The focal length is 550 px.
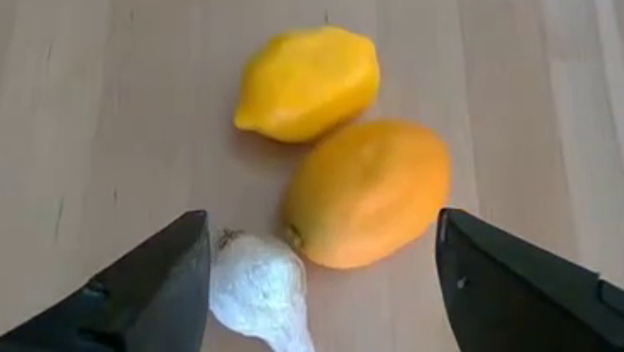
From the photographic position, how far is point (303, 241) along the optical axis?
22.3 cm

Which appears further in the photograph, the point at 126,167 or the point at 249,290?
the point at 126,167

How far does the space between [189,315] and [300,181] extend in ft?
0.45

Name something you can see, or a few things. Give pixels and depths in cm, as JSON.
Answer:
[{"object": "yellow lemon", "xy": [306, 81], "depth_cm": 23.0}, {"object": "orange lemon", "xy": [365, 192], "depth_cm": 21.2}, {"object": "garlic bulb", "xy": [261, 290], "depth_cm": 21.0}]

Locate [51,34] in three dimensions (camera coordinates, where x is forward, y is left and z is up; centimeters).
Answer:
(26.0, 13.0, 7.1)

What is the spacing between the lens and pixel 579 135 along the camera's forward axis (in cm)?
29.5

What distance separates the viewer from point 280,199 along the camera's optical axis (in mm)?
258

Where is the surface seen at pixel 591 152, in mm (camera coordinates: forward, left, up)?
(293, -143, 13)

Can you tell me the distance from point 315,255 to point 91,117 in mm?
125

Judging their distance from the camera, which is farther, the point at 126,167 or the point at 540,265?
the point at 126,167

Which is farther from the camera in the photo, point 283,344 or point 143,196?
point 143,196

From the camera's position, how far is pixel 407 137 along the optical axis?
22.5 centimetres

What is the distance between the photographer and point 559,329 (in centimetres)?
7.0

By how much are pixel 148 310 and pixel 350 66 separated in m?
0.18

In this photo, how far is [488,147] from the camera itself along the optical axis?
0.932 feet

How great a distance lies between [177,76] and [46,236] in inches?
3.80

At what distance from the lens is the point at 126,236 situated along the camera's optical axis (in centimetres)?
24.1

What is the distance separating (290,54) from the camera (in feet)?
0.76
